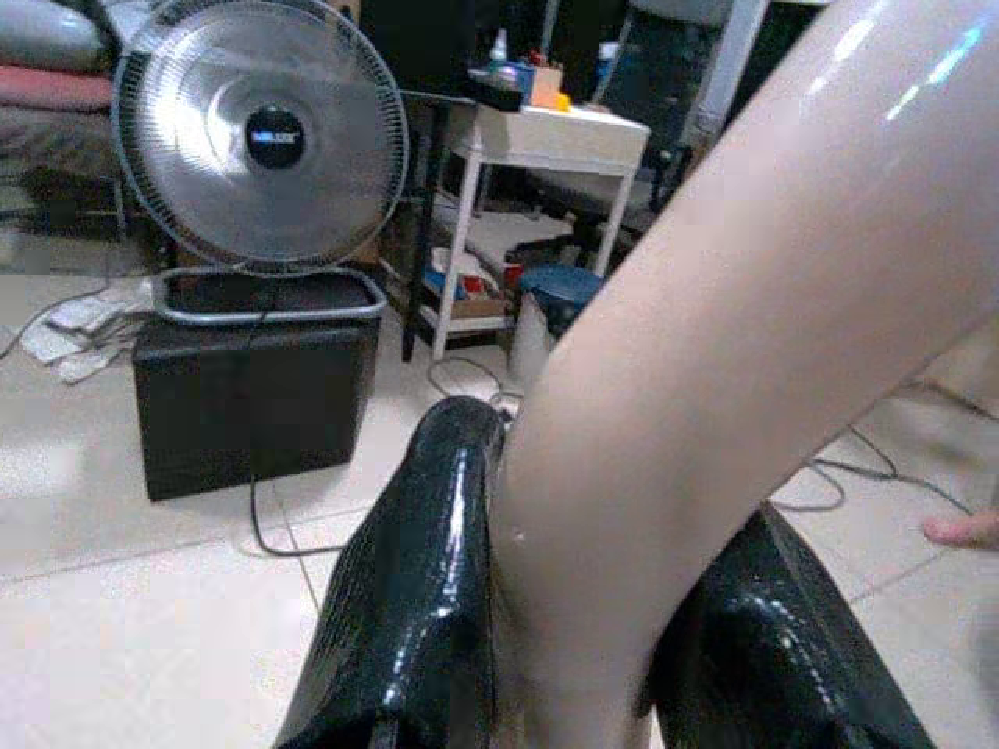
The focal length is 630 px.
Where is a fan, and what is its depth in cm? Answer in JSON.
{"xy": [258, 116], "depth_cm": 92.1}
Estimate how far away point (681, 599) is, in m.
0.061
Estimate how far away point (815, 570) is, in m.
0.062
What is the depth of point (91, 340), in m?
1.297
